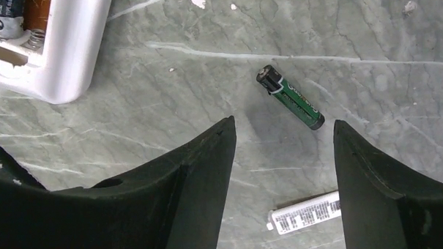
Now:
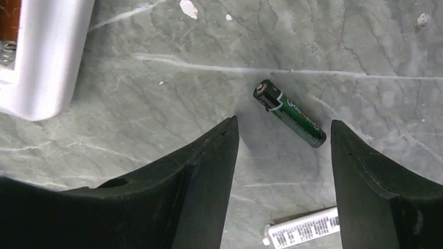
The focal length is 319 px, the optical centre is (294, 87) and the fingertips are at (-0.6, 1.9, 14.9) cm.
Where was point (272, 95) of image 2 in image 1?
[273, 79]
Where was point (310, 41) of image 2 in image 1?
[308, 28]
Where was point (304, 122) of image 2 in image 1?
[304, 105]
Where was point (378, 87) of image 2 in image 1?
[371, 71]
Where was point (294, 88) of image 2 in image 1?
[294, 74]
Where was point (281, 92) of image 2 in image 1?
[281, 77]
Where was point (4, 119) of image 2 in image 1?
[26, 106]
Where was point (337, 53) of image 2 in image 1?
[333, 39]
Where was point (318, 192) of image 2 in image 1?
[318, 177]
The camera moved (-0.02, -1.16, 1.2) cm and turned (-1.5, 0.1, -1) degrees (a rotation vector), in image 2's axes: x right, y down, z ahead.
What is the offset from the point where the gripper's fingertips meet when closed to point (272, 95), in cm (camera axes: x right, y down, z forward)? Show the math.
In image 1: (273, 79)
Lens distortion: small
Corrected for the turn = (273, 79) rotated by (1.5, -0.1, 1) degrees = (273, 70)
Disparity in y = 70 − 95 = -25 px
Pixels from centre = 70 − 87 = -17 px
Depth = (focal length × move down − pixels from centre × move ahead) / disparity = (319 × (-1.16) − (-17) × 1.2) / (-25) = (-370.04 − (-20.4)) / (-25) = -349.64 / (-25) = 14.0 cm
Right of the camera = (x − centre x) × depth / focal length = (272 − 294) × 14.0 / 319 = -1.0 cm
Down from the camera = (y − centre y) × depth / focal length = (95 − 87) × 14.0 / 319 = 0.4 cm
From the fingertips = (right, down, depth) − fingertips = (-1.0, 0.4, 14.0) − (-0.6, 1.9, 14.9) = (-0.4, -1.5, -0.9) cm
Would closing now pinch that exact spot? maybe
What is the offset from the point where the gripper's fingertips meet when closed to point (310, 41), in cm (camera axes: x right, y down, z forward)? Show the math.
In image 1: (308, 28)
Lens distortion: small
Corrected for the turn = (308, 28) rotated by (1.5, -0.1, 1) degrees = (309, 20)
Disparity in y = 20 − 41 = -21 px
Pixels from centre = 20 − 87 = -67 px
Depth = (focal length × move down − pixels from centre × move ahead) / disparity = (319 × (-1.16) − (-67) × 1.2) / (-21) = (-370.04 − (-80.4)) / (-21) = -289.64 / (-21) = 13.8 cm
Right of the camera = (x − centre x) × depth / focal length = (310 − 294) × 13.8 / 319 = 0.7 cm
Down from the camera = (y − centre y) × depth / focal length = (41 − 87) × 13.8 / 319 = -2.0 cm
From the fingertips = (right, down, depth) − fingertips = (0.7, -2.0, 13.8) − (-0.6, 1.9, 14.9) = (1.3, -3.9, -1.1) cm
Would closing now pinch that exact spot? no
